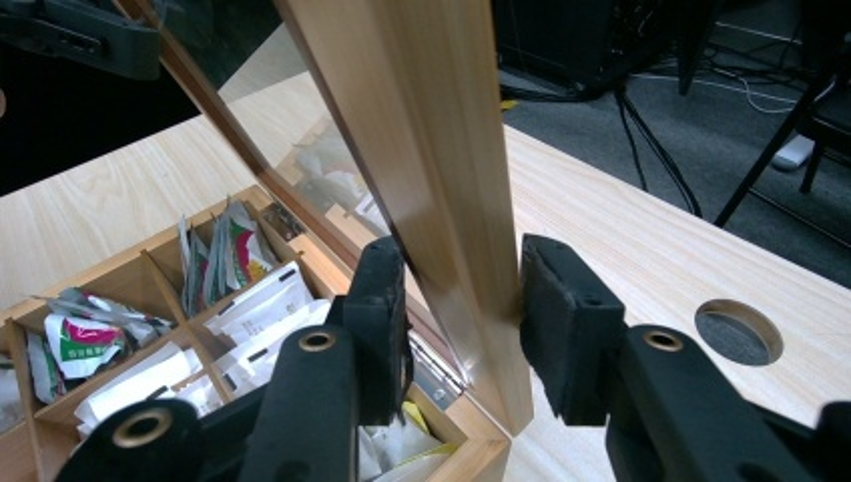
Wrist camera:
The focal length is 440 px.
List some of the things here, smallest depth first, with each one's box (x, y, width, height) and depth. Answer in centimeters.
tea bag packet: [359, 402, 97, 80], 19.8 cm
tea bag packet: [215, 299, 116, 99], 21.5 cm
tea bag packet: [26, 331, 42, 73], 21.5 cm
tea bag packet: [46, 287, 129, 62], 22.0 cm
tea bag packet: [44, 315, 82, 65], 22.7 cm
tea bag packet: [205, 261, 108, 82], 24.3 cm
tea bag packet: [177, 217, 14, 96], 25.4 cm
tea bag packet: [221, 201, 56, 88], 26.3 cm
black chair: [715, 34, 136, 193], 83.1 cm
white power strip: [771, 135, 44, 36], 132.6 cm

